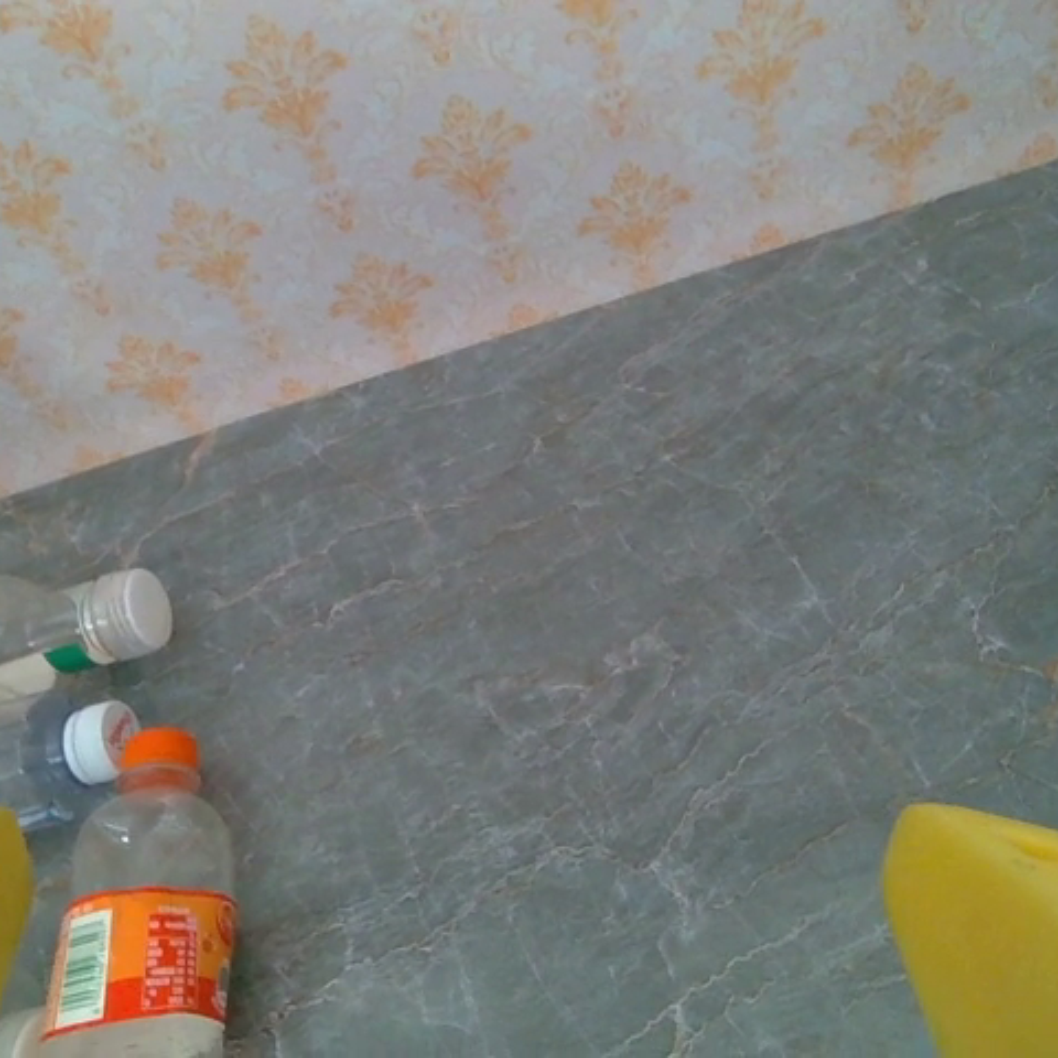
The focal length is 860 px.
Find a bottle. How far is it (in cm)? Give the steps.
Position in the image: (150, 915)
Endpoints: (73, 888), (233, 906)
Size in pixels = sqrt((233 - 73)**2 + (906 - 888)**2) = 161 px
Real size ~ 5.4 cm
Distance = focal length * real size / size in pixels = 860 * 5.4 / 161 = 28.8 cm
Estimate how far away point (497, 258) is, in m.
0.468
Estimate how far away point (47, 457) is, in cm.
53.5
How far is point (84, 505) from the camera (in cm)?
50.7
